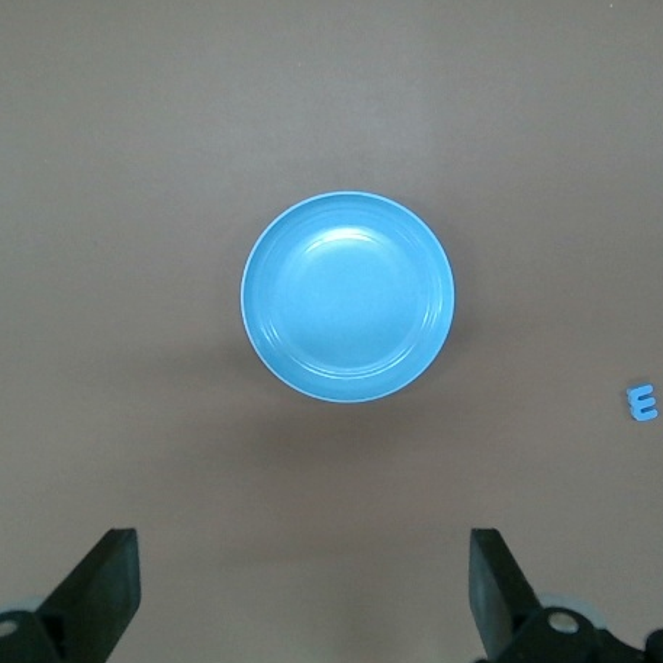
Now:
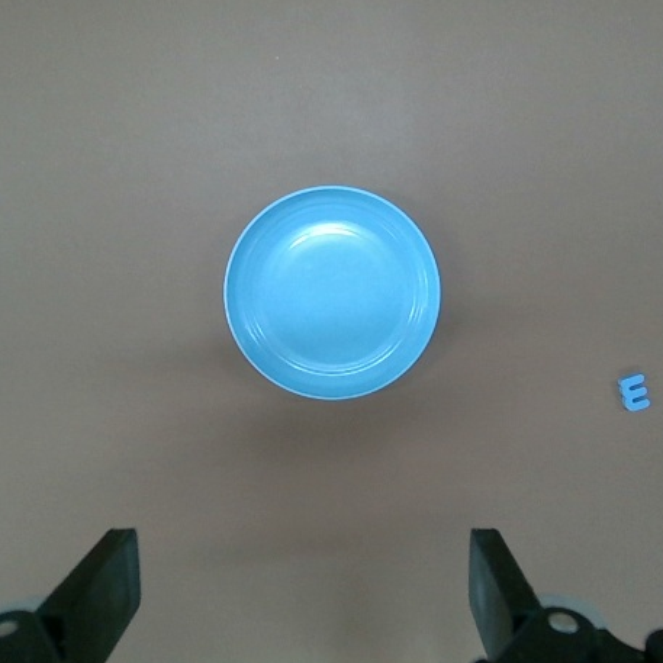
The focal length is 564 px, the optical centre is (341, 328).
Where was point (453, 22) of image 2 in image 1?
[473, 34]
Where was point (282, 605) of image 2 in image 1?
[288, 607]
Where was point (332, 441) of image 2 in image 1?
[343, 444]
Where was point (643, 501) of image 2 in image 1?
[649, 510]
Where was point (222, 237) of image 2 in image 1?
[240, 239]
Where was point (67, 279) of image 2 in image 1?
[85, 277]
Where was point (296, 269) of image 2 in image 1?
[312, 272]
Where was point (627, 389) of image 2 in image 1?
[635, 399]
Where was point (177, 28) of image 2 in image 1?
[202, 32]
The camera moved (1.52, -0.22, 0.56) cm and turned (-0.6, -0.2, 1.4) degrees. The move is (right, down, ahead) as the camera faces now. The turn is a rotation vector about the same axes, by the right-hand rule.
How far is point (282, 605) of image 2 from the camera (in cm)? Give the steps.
Same point in image 1: (288, 607)
Lens distortion: small
With the camera's turn undone = (288, 607) rotated by (0.6, 0.2, -1.4) degrees = (297, 601)
Parallax in x = 297 − 282 = 15 px
Pixels from centre = 297 − 341 = -44 px
Depth = (focal length × move right − pixels from centre × move ahead) / parallax = (564 × 1.52 − (-44) × 0.56) / 15 = (857.28 − (-24.64)) / 15 = 881.92 / 15 = 58.8 cm
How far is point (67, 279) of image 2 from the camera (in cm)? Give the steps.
Same point in image 1: (85, 277)
Lens distortion: small
With the camera's turn undone = (85, 277) rotated by (0.6, 0.2, -1.4) degrees = (86, 277)
Parallax in x = 86 − 67 = 19 px
Pixels from centre = 86 − 341 = -255 px
Depth = (focal length × move right − pixels from centre × move ahead) / parallax = (564 × 1.52 − (-255) × 0.56) / 19 = (857.28 − (-142.8)) / 19 = 1000.08 / 19 = 52.6 cm
